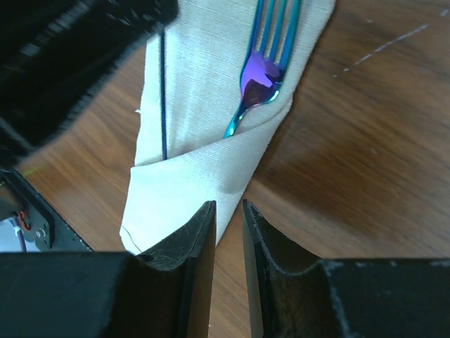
Where is the fork at x=261, y=74 left-right relative to the gripper fingers, and how far? No need to be exact. right by 17mm
Which way must you shift to be aligned with the cloth at x=208, y=167: left or right? left
What is the forward (approach-axis) distance from the jaw tips to the cloth at x=208, y=167? No need to be exact. 27mm
Project the fingertip-to-fork at x=261, y=74 vector onto the approach axis: how long is it? No need to be exact. 44mm
